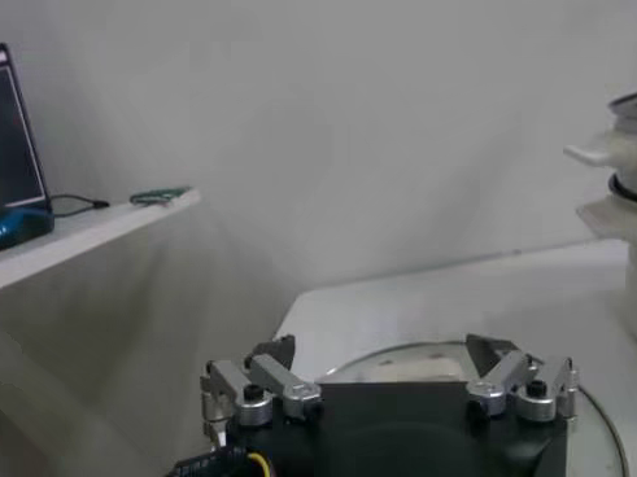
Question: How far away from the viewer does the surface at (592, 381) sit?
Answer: 13.6 inches

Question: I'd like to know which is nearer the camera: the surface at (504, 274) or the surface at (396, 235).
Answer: the surface at (504, 274)

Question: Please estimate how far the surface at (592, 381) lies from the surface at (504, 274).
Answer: 10.1 inches

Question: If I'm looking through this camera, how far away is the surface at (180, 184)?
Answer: 29.0 inches

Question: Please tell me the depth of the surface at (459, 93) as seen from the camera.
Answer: 23.8 inches

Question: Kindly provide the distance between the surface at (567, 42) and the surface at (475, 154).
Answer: 7.6 inches

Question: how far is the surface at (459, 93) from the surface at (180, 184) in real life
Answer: 18.5 inches

